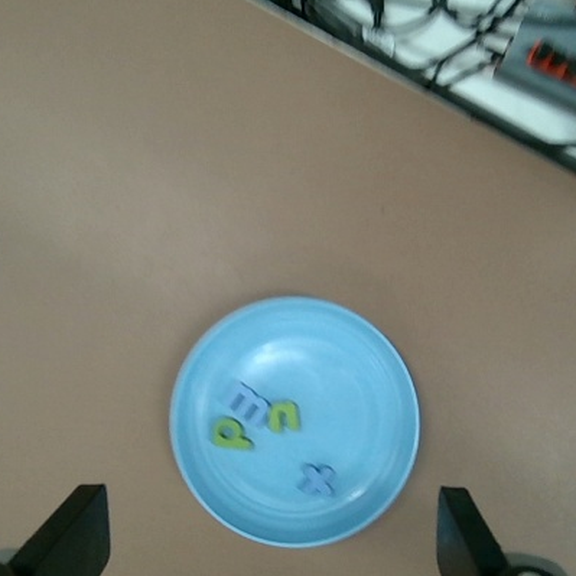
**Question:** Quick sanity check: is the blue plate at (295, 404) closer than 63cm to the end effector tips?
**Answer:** Yes

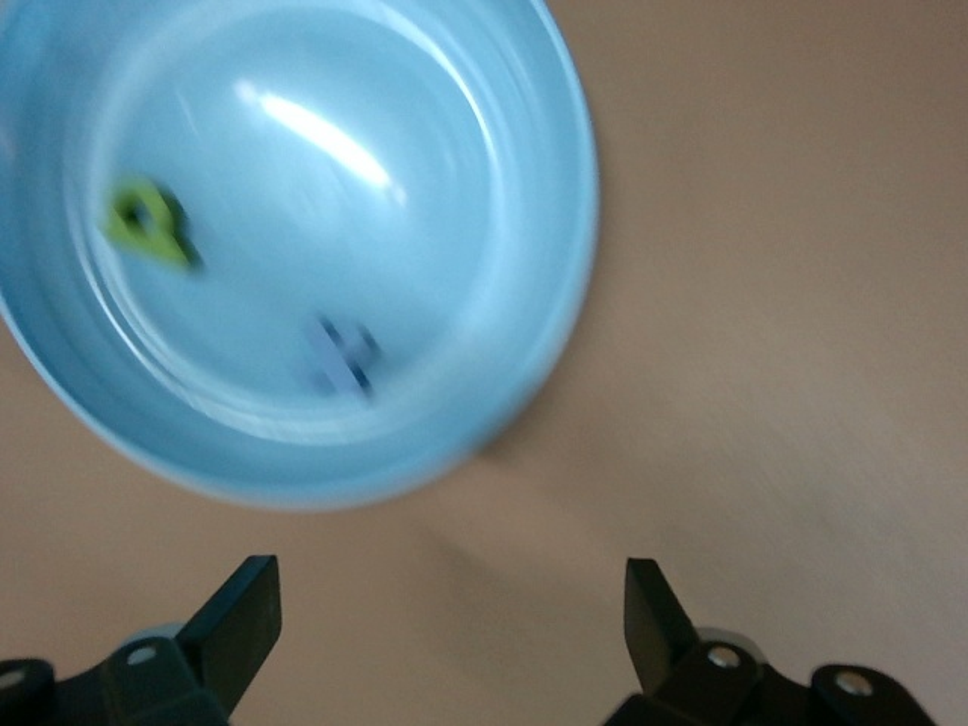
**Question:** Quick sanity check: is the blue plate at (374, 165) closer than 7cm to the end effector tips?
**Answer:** No

